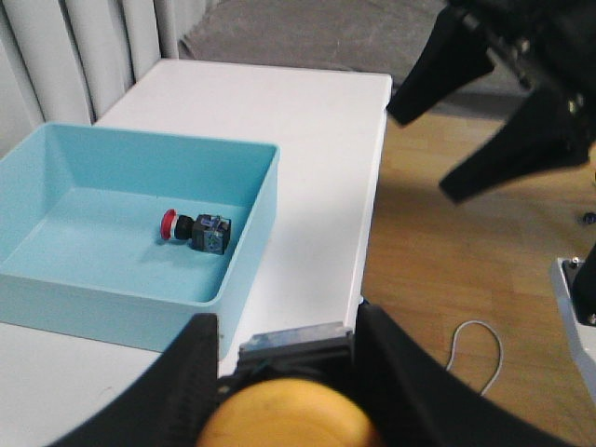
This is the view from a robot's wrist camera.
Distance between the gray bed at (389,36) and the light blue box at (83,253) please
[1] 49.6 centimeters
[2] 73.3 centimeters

[2] 73.3 centimeters

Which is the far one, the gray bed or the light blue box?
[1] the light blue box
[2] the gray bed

[2] the gray bed

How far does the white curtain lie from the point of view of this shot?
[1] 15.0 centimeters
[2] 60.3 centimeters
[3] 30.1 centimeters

[2] 60.3 centimeters

